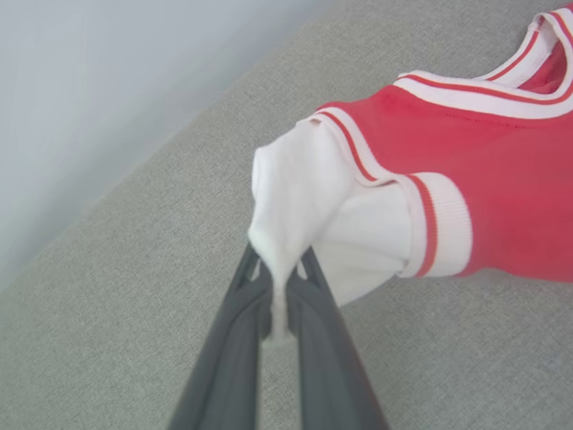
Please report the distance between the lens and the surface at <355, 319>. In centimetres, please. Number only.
22.7
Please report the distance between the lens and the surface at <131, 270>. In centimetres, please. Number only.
28.7
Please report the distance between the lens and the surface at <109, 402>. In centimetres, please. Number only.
25.2
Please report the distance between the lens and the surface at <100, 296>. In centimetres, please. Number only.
28.6
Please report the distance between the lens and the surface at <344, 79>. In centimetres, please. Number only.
30.0
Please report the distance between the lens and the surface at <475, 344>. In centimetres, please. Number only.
20.6
